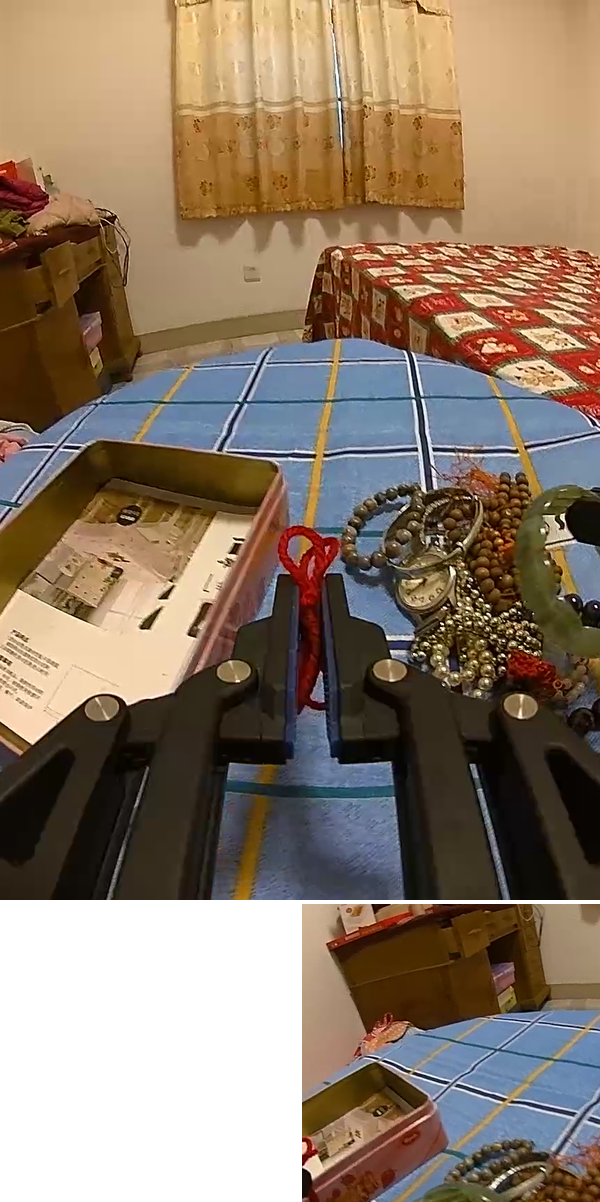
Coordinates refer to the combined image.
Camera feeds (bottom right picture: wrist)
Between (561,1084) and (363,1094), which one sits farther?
(363,1094)

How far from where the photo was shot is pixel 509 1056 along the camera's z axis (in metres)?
0.384

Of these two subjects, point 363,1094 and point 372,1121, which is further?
point 363,1094

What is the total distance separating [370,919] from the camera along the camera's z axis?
1.380 m

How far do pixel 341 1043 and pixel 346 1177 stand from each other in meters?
1.375

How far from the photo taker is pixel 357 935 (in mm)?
1334

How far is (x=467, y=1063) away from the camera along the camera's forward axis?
0.399 metres

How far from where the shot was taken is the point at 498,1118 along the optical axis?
290mm

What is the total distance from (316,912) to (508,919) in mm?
1000

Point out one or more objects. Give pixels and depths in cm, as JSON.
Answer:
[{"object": "tin box", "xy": [383, 1158], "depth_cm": 24.9}]

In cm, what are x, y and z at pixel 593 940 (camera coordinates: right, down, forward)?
(89.3, -79.7, 197.7)

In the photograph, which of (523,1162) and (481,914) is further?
(481,914)

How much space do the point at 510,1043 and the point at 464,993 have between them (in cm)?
97.4

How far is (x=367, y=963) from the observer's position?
143.2 cm

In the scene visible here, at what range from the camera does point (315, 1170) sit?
30.5 cm

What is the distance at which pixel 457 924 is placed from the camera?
1191 millimetres

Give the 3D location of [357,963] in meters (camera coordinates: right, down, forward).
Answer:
(-0.435, -0.426, 1.456)

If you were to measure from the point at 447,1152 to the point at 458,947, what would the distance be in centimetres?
108.8
